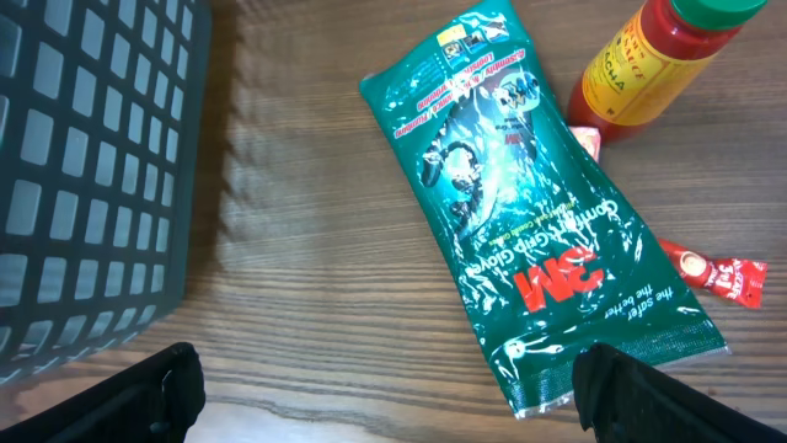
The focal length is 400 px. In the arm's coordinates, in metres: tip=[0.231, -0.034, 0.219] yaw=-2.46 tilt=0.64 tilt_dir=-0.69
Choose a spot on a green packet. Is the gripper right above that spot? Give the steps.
Green packet: pixel (569, 283)
Where the gripper would land: (433, 313)
Gap right in the image ≈ 0.095 m
Gap up in the image ≈ 0.025 m
Image right, in the arm's axes = (cos(yaw), sin(yaw)) = (cos(-2.46), sin(-2.46)) = (-0.777, -0.630)
Image up, in the arm's axes = (-sin(yaw), cos(yaw)) = (0.630, -0.777)
Move = gap right × image right + gap up × image up = 0.095 × (-0.777, -0.630) + 0.025 × (0.630, -0.777) = (-0.058, -0.079) m
New position = tip + move = (0.231, -0.034) + (-0.058, -0.079) = (0.173, -0.113) m
Length of the move = √((-0.058)² + (-0.079)²) = 0.098 m
Lined up (within 0.02 m)? 0.098 ≥ 0.02, so no
